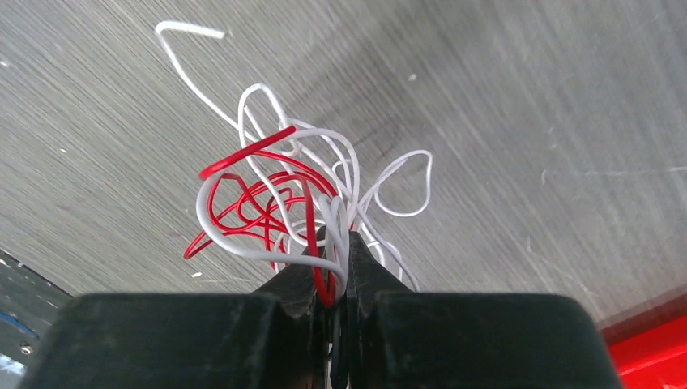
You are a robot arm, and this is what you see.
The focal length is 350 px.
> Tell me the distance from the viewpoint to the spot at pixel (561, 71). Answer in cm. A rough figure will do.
It's roughly 17 cm from the lens.
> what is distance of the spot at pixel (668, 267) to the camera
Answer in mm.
Its depth is about 227 mm.
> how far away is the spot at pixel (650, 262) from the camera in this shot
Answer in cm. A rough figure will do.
Around 23 cm.
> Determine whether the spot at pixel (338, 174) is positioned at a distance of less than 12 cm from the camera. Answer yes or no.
No
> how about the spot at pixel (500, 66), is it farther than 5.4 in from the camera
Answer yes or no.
Yes
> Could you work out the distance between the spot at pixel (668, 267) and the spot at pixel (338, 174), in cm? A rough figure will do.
I'd say 22 cm.
